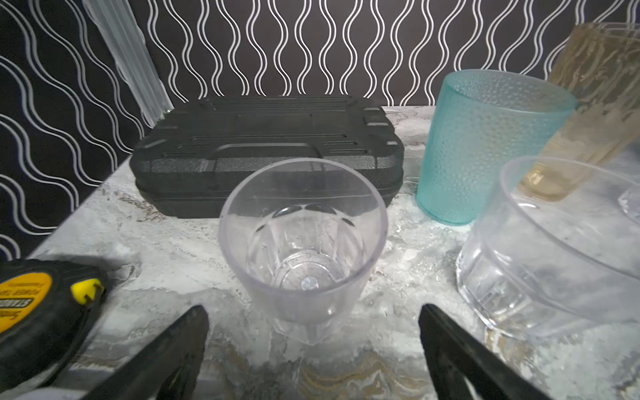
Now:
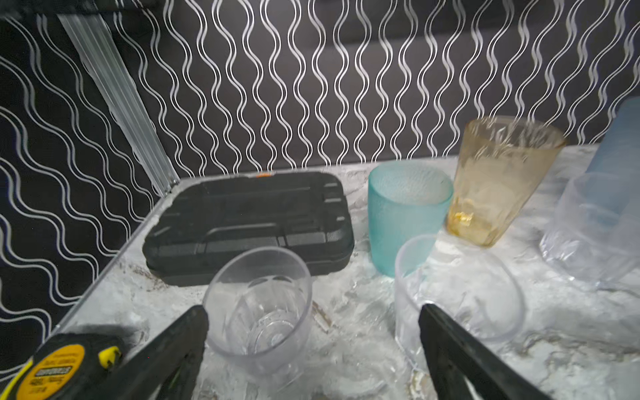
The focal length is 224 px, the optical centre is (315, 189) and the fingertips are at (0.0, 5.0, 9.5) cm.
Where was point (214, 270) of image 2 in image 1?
[227, 192]
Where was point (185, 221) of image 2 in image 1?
[185, 134]
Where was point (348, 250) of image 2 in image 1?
[397, 185]
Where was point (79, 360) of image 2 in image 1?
[44, 292]
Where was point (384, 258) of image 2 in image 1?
[437, 199]
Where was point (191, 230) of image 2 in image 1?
[194, 144]
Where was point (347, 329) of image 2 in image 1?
[396, 277]
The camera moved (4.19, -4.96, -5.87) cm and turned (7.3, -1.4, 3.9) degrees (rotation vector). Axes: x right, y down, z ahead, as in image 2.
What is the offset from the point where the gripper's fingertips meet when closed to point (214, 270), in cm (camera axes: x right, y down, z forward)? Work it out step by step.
In image 1: (227, 192)
Lens distortion: small, but non-square pixels can throw off triangulation
Depth by eye ≈ 25.6 cm
Right of the camera ≈ -11.6 cm
Down from the camera ≈ 8.7 cm
Offset = (right, down, depth) - fingertips = (-11.6, 8.7, 25.6) - (0.0, 5.0, 9.5) = (-11.6, 3.7, 16.1) cm
Would the fingertips close on that exact spot? no
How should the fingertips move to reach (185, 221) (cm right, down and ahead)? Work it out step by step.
In image 1: (185, 134)
Lens distortion: small, but non-square pixels can throw off triangulation
Depth by eye ≈ 27.7 cm
Right of the camera ≈ -16.1 cm
Down from the camera ≈ 3.7 cm
Offset = (right, down, depth) - fingertips = (-16.1, 3.7, 27.7) - (0.0, 5.0, 9.5) = (-16.1, -1.3, 18.2) cm
Would the fingertips close on that exact spot? no
